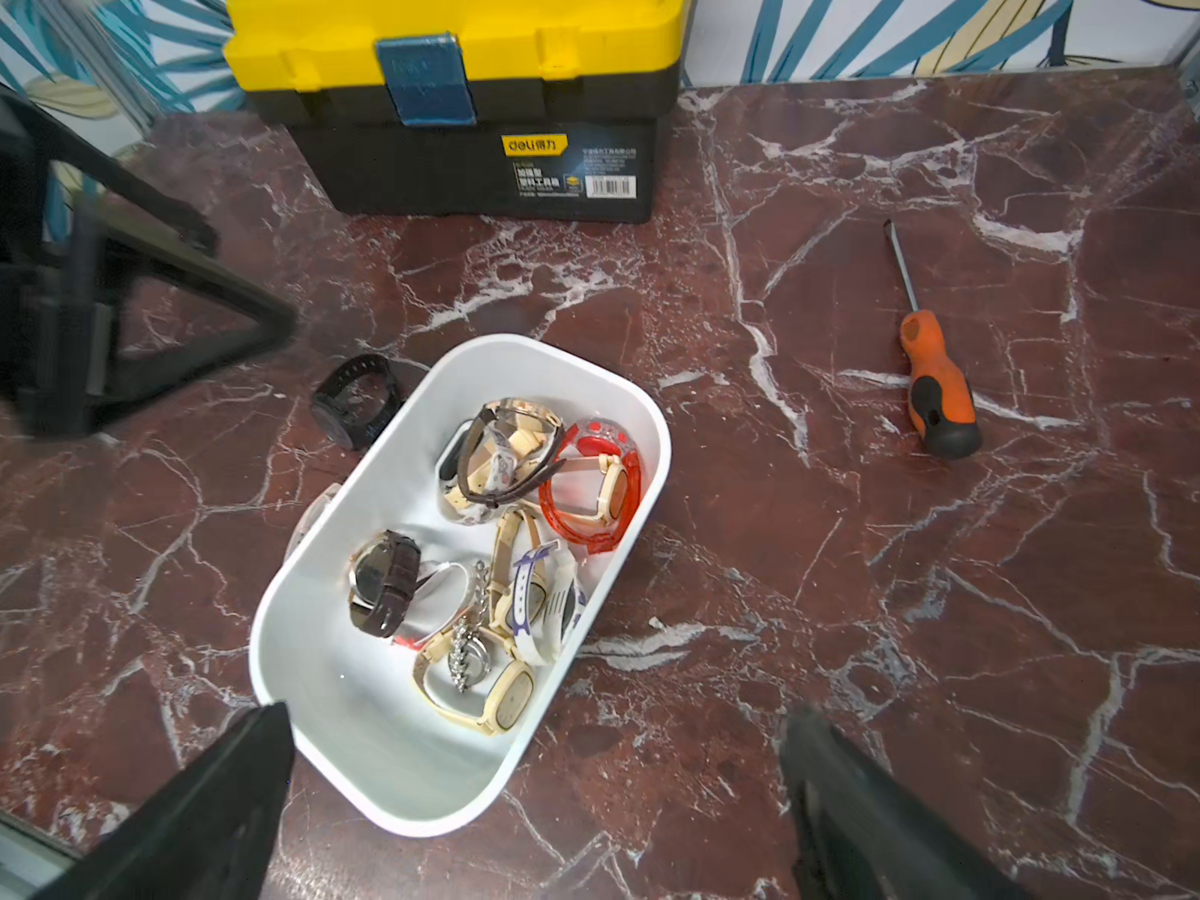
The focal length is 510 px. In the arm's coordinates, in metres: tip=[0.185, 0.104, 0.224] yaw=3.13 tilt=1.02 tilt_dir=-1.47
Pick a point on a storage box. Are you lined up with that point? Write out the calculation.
Storage box: at (363, 726)
Spot straight below the gripper: (597, 760)
Offset right in the image ≈ -0.133 m
Offset up in the image ≈ 0.015 m
Image right, in the arm's axes = (cos(yaw), sin(yaw)) = (cos(3.13), sin(3.13)) = (-1.000, 0.012)
Image up, in the arm's axes = (-sin(yaw), cos(yaw)) = (-0.012, -1.000)
Move = offset right × image right + offset up × image up = -0.133 × (-1.000, 0.012) + 0.015 × (-0.012, -1.000) = (0.133, -0.017) m
Target = tip + move = (0.185, 0.104) + (0.133, -0.017) = (0.318, 0.087) m
Length of the move = √(0.133² + (-0.017)²) = 0.134 m
Lined up (within 0.02 m)? 0.134 ≥ 0.02, so no
